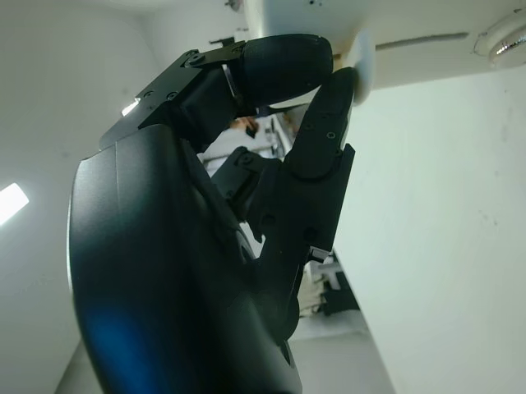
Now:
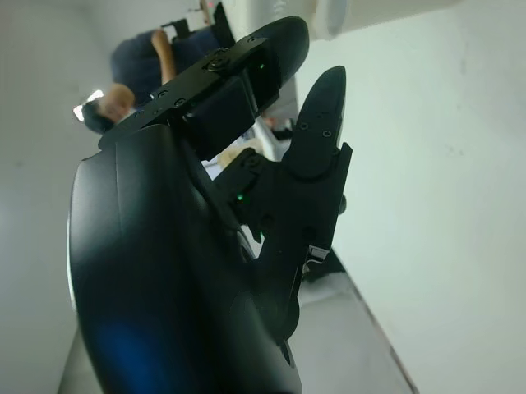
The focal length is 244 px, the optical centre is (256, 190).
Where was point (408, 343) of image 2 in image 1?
out of view
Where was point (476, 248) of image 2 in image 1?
[502, 327]
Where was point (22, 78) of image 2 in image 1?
[81, 79]
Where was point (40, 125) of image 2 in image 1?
[91, 123]
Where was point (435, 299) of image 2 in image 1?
[452, 369]
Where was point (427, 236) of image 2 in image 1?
[451, 301]
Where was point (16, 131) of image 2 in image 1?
[69, 126]
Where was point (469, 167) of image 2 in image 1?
[503, 240]
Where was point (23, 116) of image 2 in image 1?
[77, 113]
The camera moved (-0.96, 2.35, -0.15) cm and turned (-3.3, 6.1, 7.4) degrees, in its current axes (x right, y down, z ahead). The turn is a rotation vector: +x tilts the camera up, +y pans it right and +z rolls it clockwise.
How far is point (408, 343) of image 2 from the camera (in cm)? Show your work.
Same point in image 1: out of view, so can't triangulate
Depth: about 46.2 cm
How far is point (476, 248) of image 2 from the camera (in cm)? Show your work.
Same point in image 1: (502, 327)
Lens distortion: too large to triangulate
Depth: about 23.4 cm
